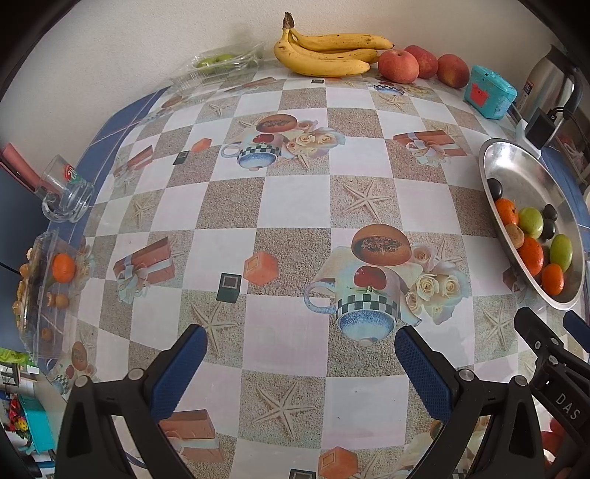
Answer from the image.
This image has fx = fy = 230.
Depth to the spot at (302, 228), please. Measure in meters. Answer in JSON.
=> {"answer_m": 0.198}
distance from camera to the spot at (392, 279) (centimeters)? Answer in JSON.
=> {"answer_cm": 17.3}
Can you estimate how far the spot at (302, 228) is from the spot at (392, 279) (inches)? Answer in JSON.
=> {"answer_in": 3.5}
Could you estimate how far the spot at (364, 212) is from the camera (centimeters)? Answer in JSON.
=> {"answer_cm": 19.8}
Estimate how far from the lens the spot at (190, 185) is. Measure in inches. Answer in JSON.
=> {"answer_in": 9.2}
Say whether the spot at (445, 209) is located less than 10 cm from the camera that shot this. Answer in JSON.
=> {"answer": false}
